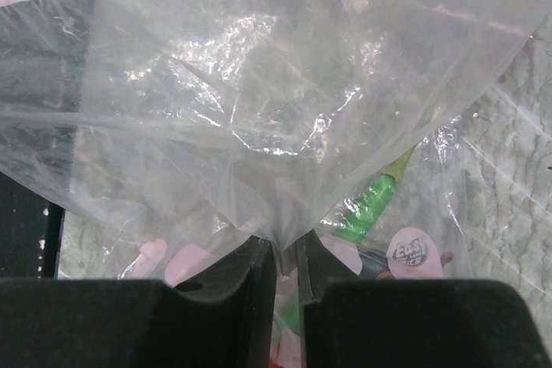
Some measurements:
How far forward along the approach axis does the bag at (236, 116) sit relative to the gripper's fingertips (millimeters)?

The bag at (236, 116): 59 millimeters.

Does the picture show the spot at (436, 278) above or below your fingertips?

In the picture, the spot at (436, 278) is below the fingertips.

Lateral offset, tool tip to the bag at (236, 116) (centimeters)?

Close to 2.8 centimeters to the left.

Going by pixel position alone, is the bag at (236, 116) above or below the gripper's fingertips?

In the picture, the bag at (236, 116) is above the gripper's fingertips.

